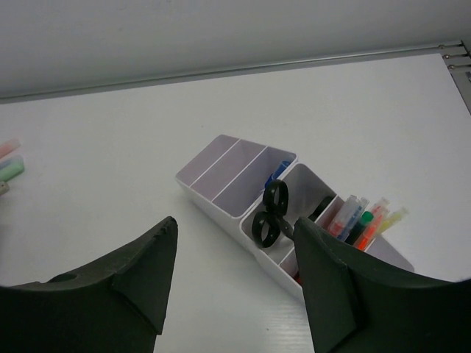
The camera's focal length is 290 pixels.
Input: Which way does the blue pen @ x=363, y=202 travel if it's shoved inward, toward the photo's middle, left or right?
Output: left
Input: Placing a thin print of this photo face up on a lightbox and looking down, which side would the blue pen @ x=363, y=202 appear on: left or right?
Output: right
